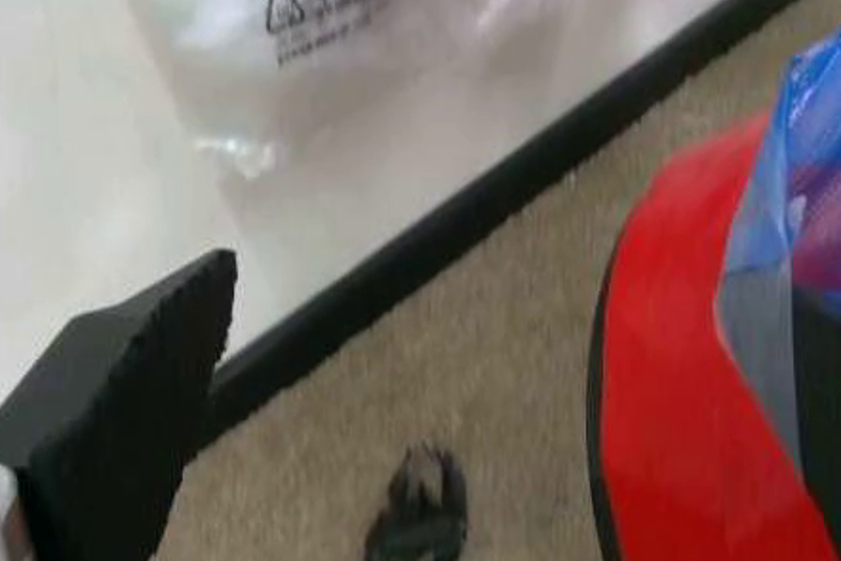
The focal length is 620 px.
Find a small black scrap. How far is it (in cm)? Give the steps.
Pixel: (417, 535)
Opposite edges: (374, 524), (457, 560)
Span in the image = √((457 − 374)² + (560 − 524)²) = 90 px
True span ≈ 6.1 cm
Depth = focal length × true span / span in the image = 620 × 6.1 / 90 = 42.0 cm
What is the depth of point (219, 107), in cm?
29.3
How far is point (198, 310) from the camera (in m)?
0.110
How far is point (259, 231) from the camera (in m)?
0.412
